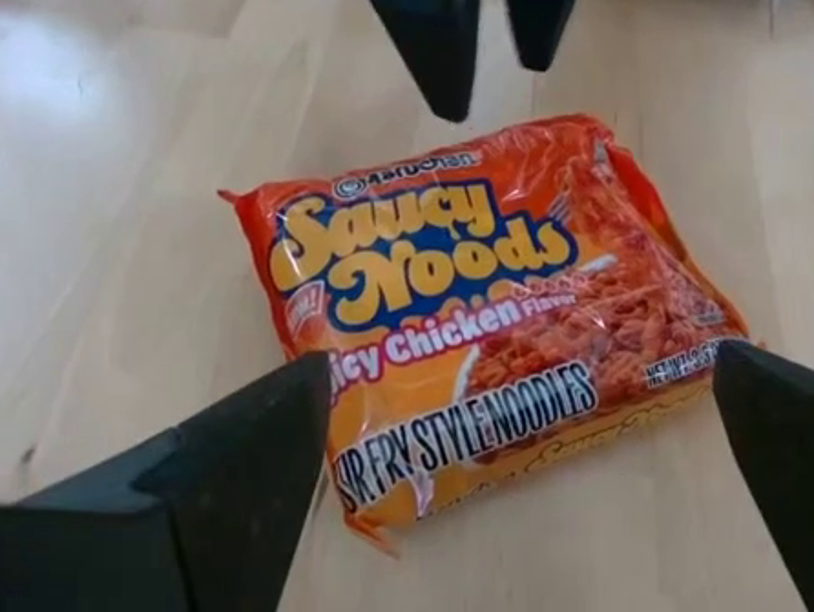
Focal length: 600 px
* **fingertip plane to the red Maruchan packet at (x=504, y=300):** 6 cm
